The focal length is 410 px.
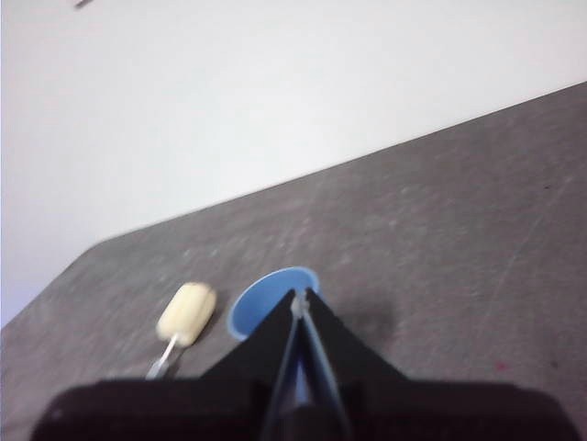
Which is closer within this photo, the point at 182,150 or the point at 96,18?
the point at 96,18

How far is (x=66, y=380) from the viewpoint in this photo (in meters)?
0.579

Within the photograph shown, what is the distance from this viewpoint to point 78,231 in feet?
3.483

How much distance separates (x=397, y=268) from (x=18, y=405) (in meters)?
0.557

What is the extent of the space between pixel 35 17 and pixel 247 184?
0.498 metres

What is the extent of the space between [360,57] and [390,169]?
0.195 meters

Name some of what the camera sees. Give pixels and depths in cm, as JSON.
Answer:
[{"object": "brush", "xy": [186, 315], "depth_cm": 51.0}, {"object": "cup", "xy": [266, 299], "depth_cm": 38.0}]

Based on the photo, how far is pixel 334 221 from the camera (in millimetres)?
630

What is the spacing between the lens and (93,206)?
100.3cm

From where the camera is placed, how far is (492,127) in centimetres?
66.0

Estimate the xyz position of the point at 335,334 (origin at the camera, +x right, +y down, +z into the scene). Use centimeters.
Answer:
(0.8, 2.7, 9.8)

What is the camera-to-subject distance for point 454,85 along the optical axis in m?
0.694

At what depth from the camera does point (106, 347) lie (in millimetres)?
607

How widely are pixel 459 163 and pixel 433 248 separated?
0.193m

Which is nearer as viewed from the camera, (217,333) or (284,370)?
(284,370)

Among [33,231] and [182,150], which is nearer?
[182,150]

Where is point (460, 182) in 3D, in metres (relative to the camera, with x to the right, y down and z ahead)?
(0.218, -0.050, 0.566)

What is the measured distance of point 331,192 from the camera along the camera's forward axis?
0.724 metres
